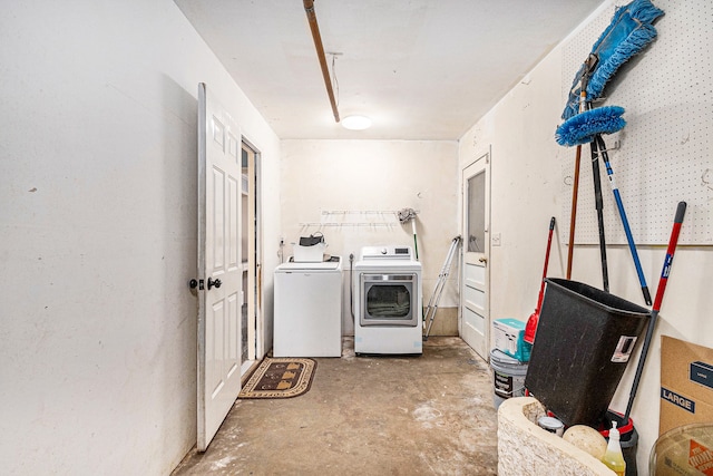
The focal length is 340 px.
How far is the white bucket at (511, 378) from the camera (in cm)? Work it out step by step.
Endpoints: (492, 349), (499, 405)
True size ≈ 35.3 cm
Size in pixels = √((499 - 492)² + (405 - 349)²) = 56 px
Depth = focal length × true size / size in pixels = 340 × 35.3 / 56 = 214.3 cm
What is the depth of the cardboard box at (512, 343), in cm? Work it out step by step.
Endpoints: (513, 318), (513, 358)
True size ≈ 26.1 cm
Size in pixels = 358 - 318 = 40 px
Depth = focal length × true size / size in pixels = 340 × 26.1 / 40 = 221.8 cm
